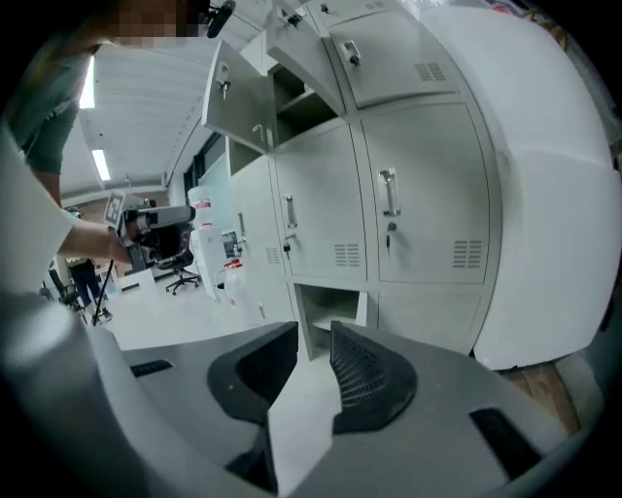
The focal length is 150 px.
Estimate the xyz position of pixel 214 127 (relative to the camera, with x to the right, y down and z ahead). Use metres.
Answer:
(-0.240, -0.300, 0.259)

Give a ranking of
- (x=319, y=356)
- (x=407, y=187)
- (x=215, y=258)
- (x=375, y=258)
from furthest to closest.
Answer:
(x=215, y=258) > (x=319, y=356) > (x=375, y=258) > (x=407, y=187)

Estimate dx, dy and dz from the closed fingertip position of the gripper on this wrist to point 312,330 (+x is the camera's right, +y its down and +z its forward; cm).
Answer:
(1.0, 32.2, 53.0)

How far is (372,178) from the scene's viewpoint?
311 mm

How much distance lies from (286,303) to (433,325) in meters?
0.51

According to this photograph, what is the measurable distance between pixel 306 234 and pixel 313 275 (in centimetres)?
13.1

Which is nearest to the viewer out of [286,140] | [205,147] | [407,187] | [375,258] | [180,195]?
[407,187]

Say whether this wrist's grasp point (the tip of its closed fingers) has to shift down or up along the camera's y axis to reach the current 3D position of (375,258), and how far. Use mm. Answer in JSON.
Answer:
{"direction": "up", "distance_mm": 32}

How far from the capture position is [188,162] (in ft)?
8.05

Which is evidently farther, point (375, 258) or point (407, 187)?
point (375, 258)

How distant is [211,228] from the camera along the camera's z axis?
1.46 metres

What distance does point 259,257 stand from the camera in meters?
0.60

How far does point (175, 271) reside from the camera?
195.6cm

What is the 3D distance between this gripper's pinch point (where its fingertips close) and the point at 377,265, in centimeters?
29.8

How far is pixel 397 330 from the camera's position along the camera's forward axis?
35.2 centimetres

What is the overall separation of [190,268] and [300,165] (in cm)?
331.3

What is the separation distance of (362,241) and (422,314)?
0.817ft

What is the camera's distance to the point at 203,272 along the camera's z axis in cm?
148.8

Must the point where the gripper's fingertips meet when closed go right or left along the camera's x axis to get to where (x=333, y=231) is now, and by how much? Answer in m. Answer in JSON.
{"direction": "right", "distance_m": 0.067}

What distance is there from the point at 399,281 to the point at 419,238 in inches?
4.48

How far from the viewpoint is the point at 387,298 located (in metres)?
0.35

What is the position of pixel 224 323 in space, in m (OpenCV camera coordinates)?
(-0.760, 0.637, 1.086)

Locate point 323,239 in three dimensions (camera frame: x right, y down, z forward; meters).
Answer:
(0.032, -0.029, 0.416)

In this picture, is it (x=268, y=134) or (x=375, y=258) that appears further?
(x=268, y=134)

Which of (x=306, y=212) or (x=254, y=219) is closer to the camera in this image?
(x=306, y=212)

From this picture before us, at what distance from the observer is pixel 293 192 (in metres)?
0.43

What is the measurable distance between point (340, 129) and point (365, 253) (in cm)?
33.0
